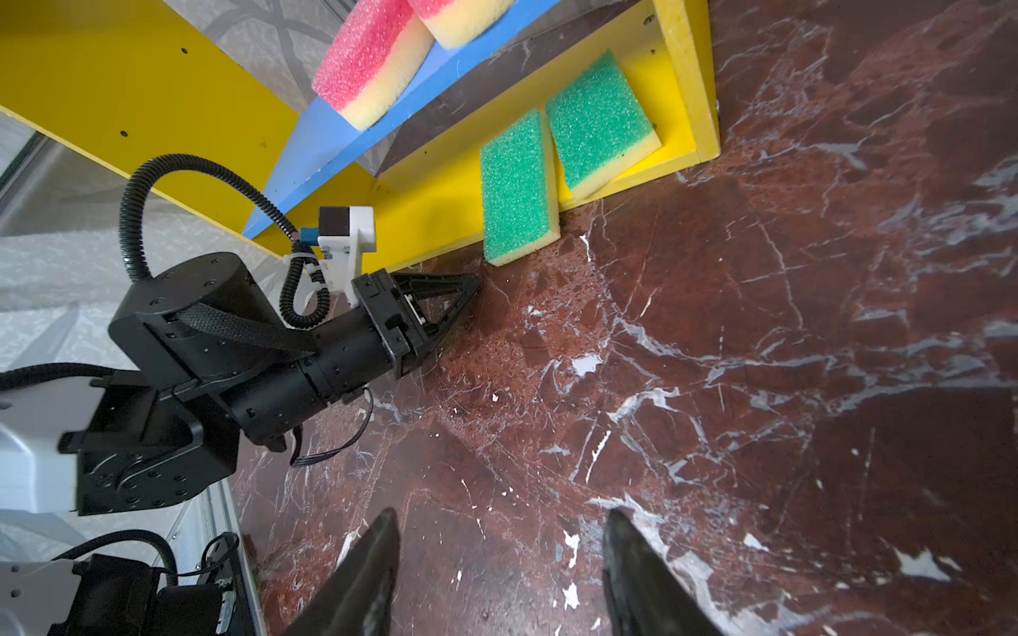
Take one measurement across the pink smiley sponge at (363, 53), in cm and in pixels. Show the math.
Physical span ≈ 6.0 cm
Edge pixels: (337, 36), (409, 82)
Span in pixels = sqrt((409 - 337)^2 + (82 - 36)^2) = 85 px
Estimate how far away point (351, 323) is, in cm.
27.2
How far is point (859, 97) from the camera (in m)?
0.20
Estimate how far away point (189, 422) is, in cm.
22.6
